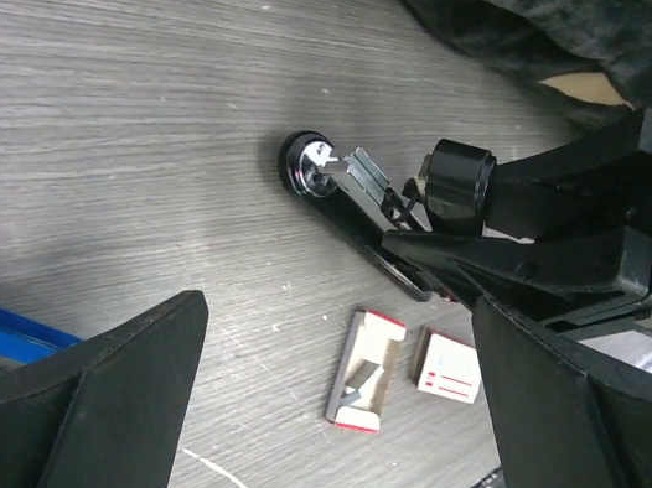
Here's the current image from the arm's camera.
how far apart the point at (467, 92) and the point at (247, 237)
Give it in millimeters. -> Best guess: 216 millimeters.
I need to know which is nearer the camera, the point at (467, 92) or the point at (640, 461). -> The point at (640, 461), I think.
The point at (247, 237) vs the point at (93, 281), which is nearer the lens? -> The point at (93, 281) sits closer.
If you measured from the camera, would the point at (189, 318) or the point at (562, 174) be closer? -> Looks like the point at (189, 318).
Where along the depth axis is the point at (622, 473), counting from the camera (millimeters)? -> The depth is 69 millimeters.
